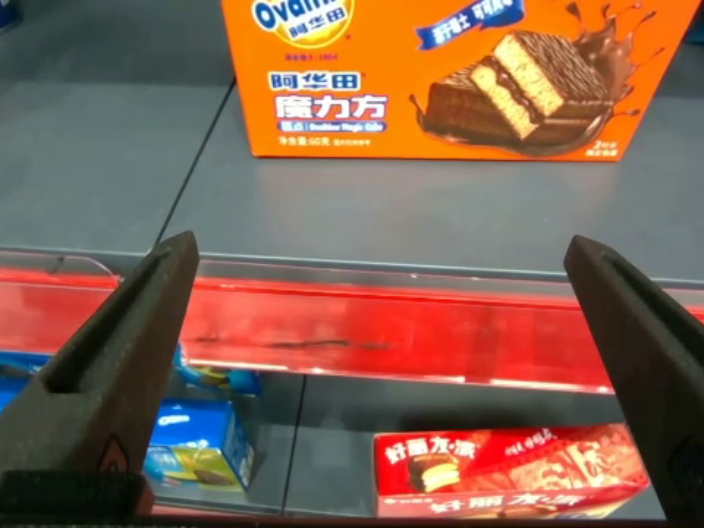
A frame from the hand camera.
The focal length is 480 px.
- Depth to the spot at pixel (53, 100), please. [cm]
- 29.0 cm
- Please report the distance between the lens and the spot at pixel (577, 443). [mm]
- 463 mm
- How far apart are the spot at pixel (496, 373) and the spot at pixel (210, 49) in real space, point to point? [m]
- 0.280 m
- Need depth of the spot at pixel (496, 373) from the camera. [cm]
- 21.0 cm
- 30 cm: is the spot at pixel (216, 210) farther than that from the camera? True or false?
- false
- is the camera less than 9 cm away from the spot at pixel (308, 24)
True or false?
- false
